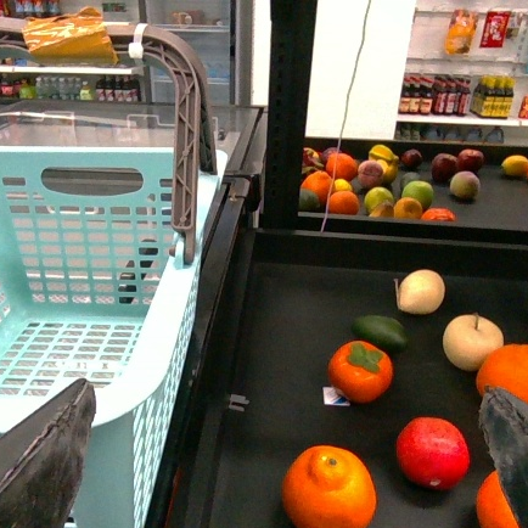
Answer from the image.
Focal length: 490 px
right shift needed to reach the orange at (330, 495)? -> Yes
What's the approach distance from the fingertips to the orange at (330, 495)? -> About 0.229 m, forward only.
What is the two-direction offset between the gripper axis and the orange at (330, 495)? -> You'd move 0.075 m to the right and 0.328 m down.
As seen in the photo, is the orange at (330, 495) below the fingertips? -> Yes.
